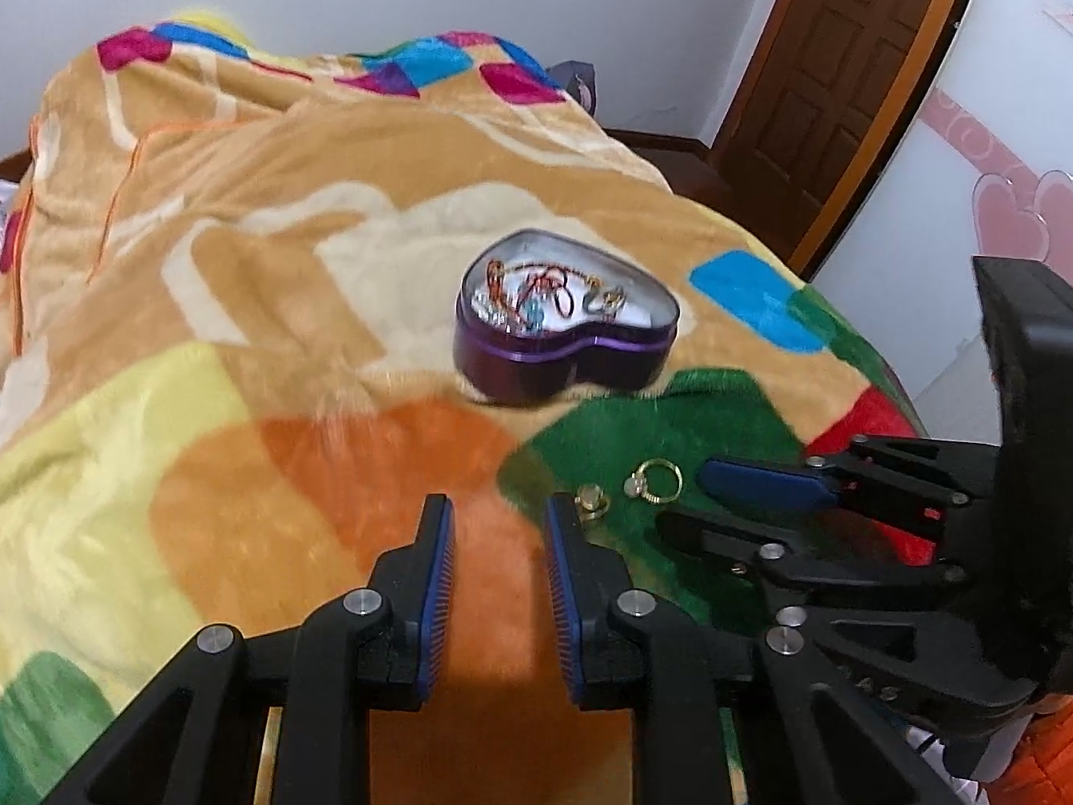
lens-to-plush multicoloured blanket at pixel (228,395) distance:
14.5 cm
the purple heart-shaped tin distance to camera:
23.3 cm
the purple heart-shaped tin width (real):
9.2 cm
